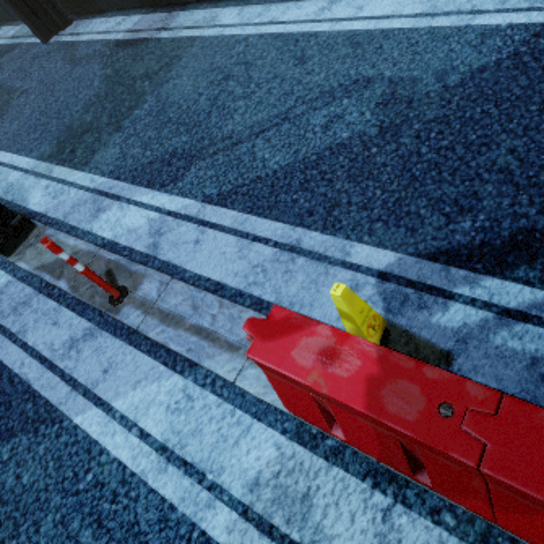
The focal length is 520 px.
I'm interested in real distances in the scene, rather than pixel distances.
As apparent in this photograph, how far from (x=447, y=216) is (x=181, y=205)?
2.87m

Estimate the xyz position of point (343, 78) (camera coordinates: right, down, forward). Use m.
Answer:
(0.80, -2.17, 5.48)

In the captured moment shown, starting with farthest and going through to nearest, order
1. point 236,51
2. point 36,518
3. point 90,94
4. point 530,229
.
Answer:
point 90,94, point 236,51, point 36,518, point 530,229

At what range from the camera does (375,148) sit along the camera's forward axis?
469 centimetres

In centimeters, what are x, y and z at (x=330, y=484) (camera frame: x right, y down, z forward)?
(37, 126, 344)

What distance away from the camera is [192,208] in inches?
216

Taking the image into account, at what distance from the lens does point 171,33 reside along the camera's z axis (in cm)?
825

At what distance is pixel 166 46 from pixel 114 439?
6136 mm

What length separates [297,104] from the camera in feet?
18.4

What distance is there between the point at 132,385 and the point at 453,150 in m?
3.33

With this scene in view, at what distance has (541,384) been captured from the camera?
10.2 ft

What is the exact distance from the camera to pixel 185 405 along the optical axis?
4249 mm

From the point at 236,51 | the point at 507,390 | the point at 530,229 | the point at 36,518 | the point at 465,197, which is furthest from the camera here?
the point at 236,51

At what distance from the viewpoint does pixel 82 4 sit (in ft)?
34.3

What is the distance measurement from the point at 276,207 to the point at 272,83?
2048mm

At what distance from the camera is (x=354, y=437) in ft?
10.4

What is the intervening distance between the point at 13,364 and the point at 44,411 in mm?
824

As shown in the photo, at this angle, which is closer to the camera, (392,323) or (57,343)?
(392,323)

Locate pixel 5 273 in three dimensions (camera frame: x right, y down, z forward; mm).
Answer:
(-3130, -45, 6503)

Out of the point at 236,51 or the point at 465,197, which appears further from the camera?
the point at 236,51

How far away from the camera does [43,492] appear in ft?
14.6

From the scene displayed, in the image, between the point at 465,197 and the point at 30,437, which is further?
the point at 30,437

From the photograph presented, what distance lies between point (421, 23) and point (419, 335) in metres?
3.72
